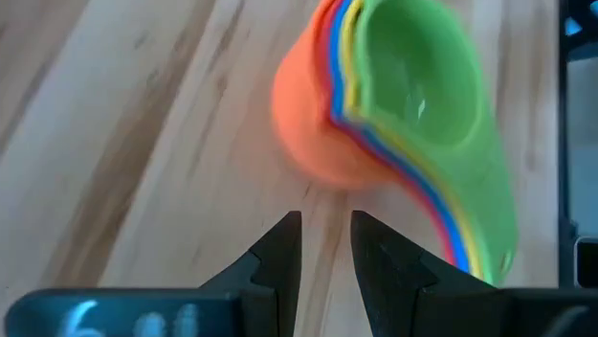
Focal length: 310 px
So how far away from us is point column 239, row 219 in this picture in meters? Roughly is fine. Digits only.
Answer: 0.14
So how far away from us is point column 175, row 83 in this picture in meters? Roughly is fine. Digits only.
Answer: 0.14
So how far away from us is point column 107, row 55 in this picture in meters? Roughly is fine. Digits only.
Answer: 0.13
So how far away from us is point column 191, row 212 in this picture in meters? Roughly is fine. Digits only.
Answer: 0.13
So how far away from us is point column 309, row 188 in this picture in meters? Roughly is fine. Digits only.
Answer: 0.16
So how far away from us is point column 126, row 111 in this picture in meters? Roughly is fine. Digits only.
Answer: 0.13
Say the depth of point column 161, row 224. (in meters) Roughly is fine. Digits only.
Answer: 0.13
